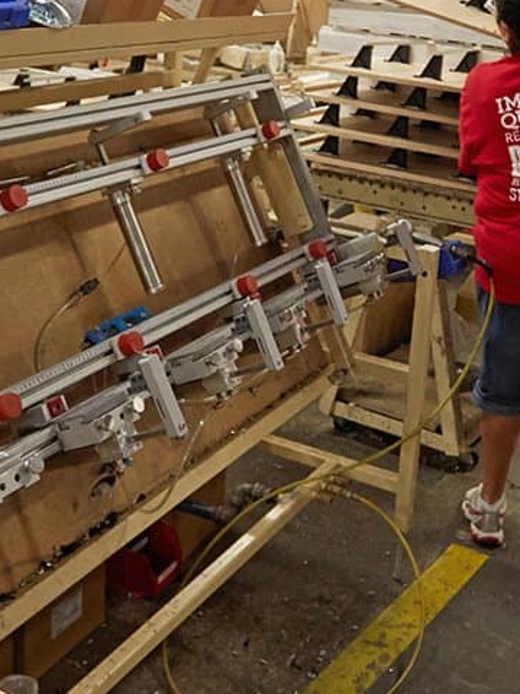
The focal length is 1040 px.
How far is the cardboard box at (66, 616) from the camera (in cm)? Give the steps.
Endpoints: (15, 665), (106, 588)
Real size: about 30.1 cm
Apparent size = sqrt((106 - 15)^2 + (665 - 588)^2) = 119 px
Depth = focal length * real size / apparent size = 1040 * 30.1 / 119 = 263.1 cm
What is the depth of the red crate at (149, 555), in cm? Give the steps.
Endpoints: (111, 591), (180, 538)
Real size: about 24.8 cm
Apparent size = sqrt((180 - 111)^2 + (591 - 538)^2) = 87 px
Depth = focal length * real size / apparent size = 1040 * 24.8 / 87 = 296.5 cm
